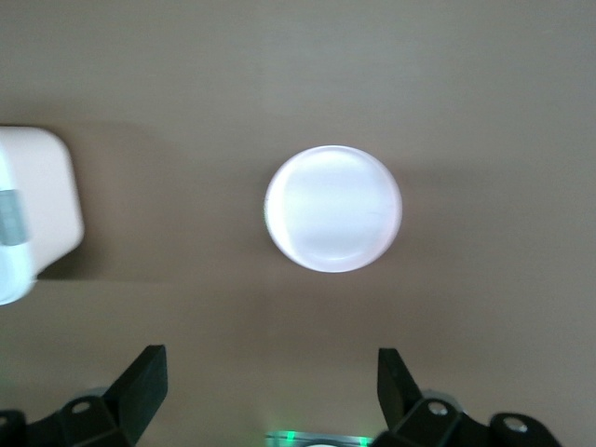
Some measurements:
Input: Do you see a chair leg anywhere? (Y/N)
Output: N
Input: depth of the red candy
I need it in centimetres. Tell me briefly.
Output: I don't see any red candy in this image.
